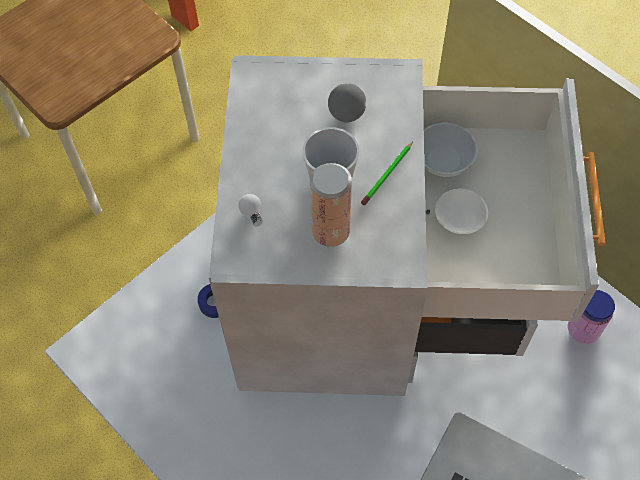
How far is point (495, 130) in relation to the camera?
152.1cm

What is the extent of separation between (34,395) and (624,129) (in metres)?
1.651

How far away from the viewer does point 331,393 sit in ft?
5.289

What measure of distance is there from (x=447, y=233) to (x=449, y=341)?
17.0 cm

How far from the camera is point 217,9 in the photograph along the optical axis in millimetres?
3140

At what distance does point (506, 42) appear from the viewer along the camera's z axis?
1.925m

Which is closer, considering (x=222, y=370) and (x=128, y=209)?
(x=222, y=370)

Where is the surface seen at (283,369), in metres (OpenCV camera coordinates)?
(-0.060, 0.214, 1.518)

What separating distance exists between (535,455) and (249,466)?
0.481 meters

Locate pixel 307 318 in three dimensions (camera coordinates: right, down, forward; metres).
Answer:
(-0.018, 0.114, 1.333)

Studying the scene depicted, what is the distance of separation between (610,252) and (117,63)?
1.345 m

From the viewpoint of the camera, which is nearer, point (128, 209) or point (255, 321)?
point (255, 321)

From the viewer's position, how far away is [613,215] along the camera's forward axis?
6.681 feet

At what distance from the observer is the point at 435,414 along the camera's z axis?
159.2 centimetres

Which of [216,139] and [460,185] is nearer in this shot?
[460,185]

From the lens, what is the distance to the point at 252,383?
62.28 inches

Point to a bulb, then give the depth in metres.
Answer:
(251,208), 1.264 metres

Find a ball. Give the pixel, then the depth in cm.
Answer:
[347, 102], 131.9 cm

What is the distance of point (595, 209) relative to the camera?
1372mm
